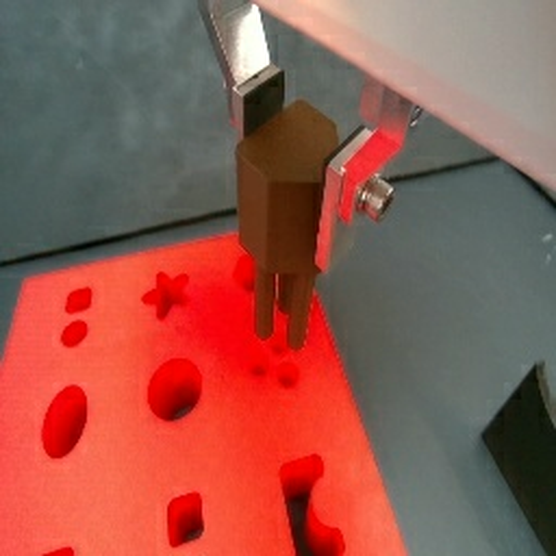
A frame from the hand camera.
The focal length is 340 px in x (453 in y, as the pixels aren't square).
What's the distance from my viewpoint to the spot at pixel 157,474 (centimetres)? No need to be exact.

20 cm.

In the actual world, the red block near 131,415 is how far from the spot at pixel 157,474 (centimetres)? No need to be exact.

4 cm.

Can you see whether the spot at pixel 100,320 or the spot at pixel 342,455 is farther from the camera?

The spot at pixel 100,320.

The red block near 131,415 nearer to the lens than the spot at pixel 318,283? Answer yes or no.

Yes.

